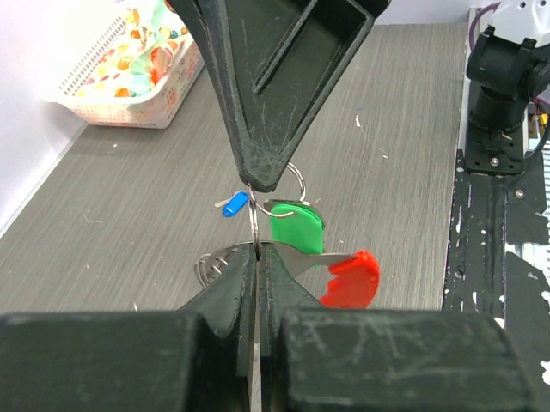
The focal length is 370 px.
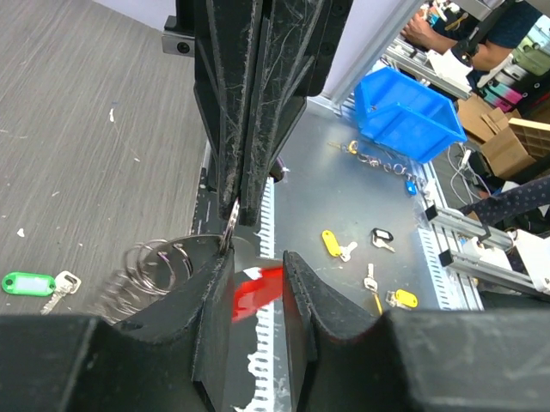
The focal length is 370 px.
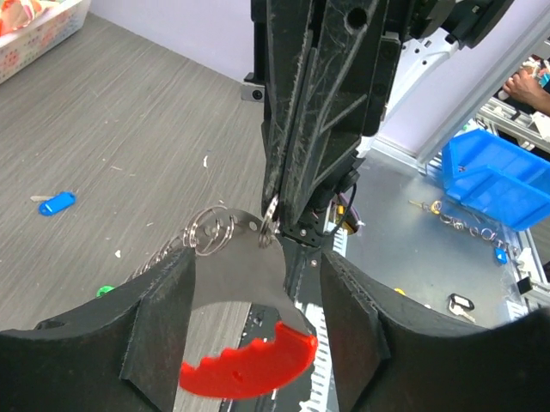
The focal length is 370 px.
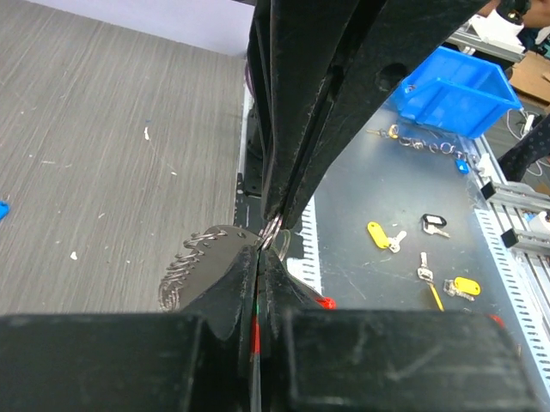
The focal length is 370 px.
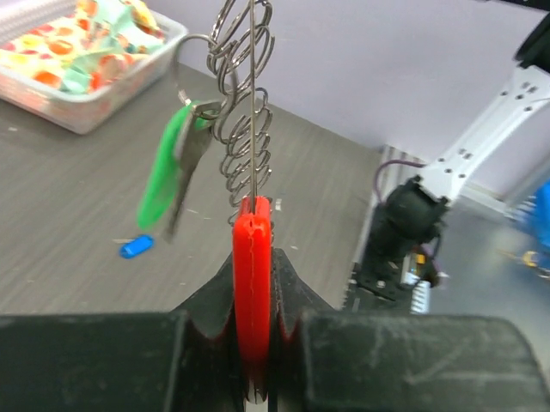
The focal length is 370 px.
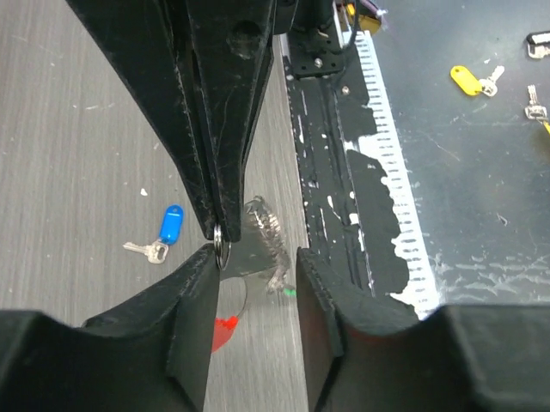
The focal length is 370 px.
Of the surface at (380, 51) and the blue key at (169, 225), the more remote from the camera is the surface at (380, 51).
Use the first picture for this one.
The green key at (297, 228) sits 15.4cm from the camera.
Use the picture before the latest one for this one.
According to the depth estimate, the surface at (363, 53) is 73.9cm from the camera.
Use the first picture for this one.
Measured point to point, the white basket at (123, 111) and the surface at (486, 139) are 58.4cm apart.
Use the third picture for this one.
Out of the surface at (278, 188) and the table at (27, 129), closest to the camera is the surface at (278, 188).
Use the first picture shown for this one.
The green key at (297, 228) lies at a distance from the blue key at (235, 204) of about 41.3cm.
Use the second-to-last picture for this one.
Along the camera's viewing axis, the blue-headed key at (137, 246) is 50.6cm out.
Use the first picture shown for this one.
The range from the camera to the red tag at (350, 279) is 18.4cm.
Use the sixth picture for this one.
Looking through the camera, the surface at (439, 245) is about 41.8cm away.
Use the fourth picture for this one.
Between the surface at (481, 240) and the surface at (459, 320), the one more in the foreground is the surface at (459, 320).
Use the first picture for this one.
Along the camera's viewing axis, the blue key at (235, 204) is 56.1cm out.
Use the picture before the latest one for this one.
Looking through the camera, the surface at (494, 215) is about 79.3cm away.
